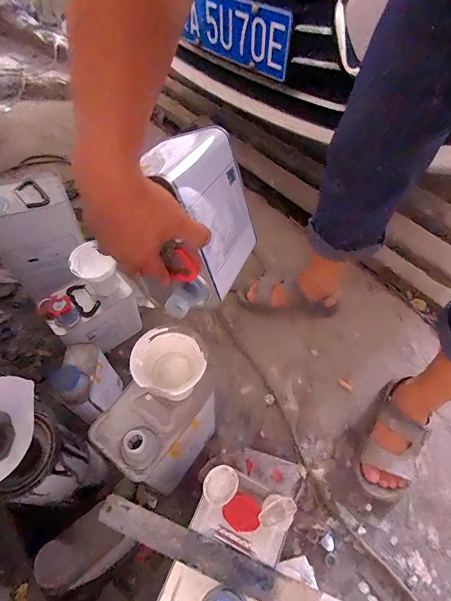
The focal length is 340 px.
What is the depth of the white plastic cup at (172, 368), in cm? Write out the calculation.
Endpoints: (129, 363), (207, 363)
True span ~ 9.9 cm
Apparent span = 207 - 129 = 78 px
Distance = focal length * true span / apparent span = 340 * 9.9 / 78 = 43.2 cm
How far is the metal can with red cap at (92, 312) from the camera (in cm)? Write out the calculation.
Endpoints: (39, 312), (139, 312)
True span ~ 22.3 cm
Apparent span = 139 - 39 = 100 px
Distance = focal length * true span / apparent span = 340 * 22.3 / 100 = 75.8 cm
